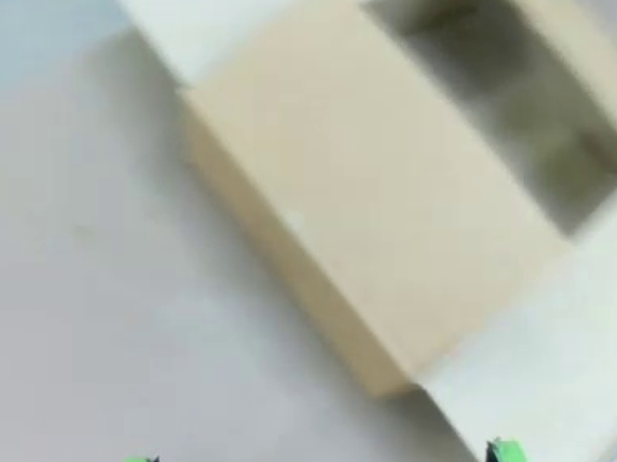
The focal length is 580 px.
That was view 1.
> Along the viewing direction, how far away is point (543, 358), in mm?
Approximately 364 millimeters.
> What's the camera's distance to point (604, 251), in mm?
Approximately 398 millimeters.
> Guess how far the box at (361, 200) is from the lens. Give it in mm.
Approximately 357 millimeters.
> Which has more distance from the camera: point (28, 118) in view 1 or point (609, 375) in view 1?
Point (28, 118) in view 1.
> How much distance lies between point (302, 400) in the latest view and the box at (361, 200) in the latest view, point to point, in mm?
Approximately 164 millimeters.
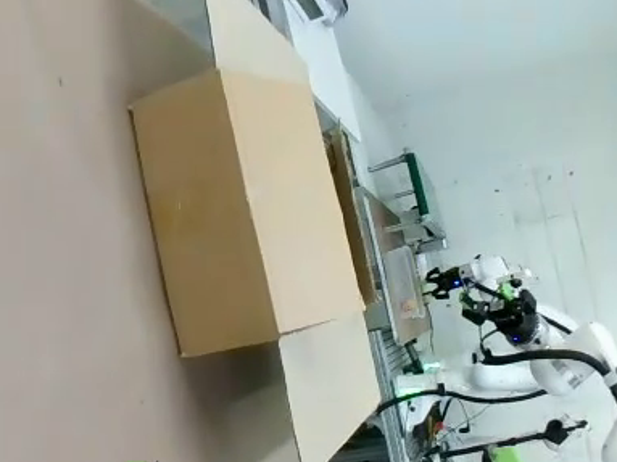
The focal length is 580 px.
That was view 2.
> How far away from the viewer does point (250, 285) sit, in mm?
Approximately 488 millimeters.
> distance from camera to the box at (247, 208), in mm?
Approximately 491 millimeters.
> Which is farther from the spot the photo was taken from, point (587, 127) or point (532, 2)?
Point (587, 127).
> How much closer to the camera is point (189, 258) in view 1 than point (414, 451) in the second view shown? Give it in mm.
1684 millimeters.
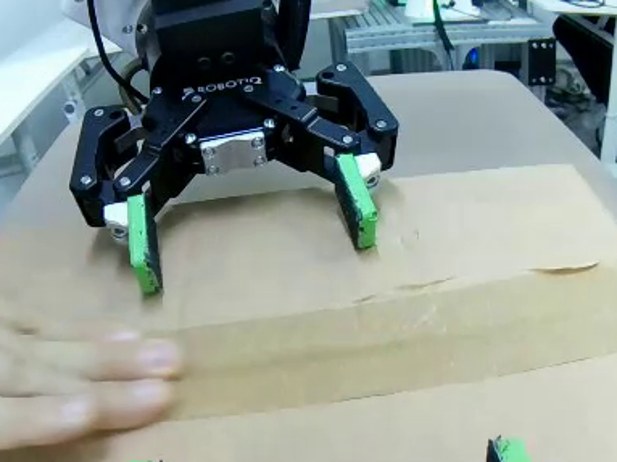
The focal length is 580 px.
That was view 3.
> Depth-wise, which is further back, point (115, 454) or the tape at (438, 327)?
The tape at (438, 327).
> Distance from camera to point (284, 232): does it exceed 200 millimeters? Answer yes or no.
Yes.
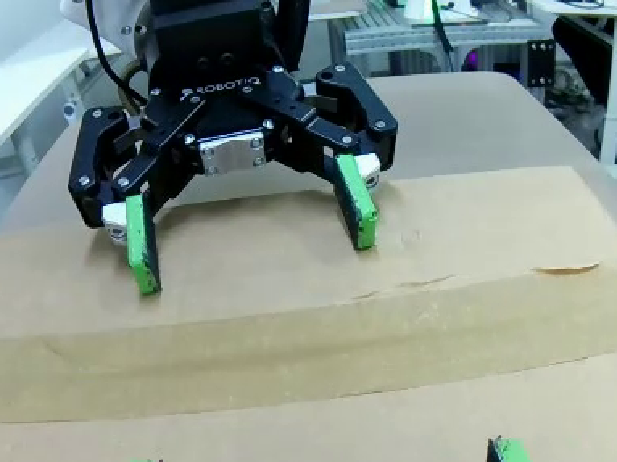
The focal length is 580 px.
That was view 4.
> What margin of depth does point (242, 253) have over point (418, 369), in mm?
Approximately 68 millimeters.
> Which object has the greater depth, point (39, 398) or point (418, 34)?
Point (418, 34).
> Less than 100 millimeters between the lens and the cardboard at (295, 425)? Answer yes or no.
No.
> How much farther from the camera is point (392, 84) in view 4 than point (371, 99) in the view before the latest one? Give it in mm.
444 millimeters.
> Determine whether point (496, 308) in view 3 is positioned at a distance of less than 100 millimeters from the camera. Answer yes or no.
No.
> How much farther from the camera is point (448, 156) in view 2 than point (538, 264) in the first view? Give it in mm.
3107 millimeters.
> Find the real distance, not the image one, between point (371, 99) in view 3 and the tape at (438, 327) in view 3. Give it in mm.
Approximately 119 millimeters.
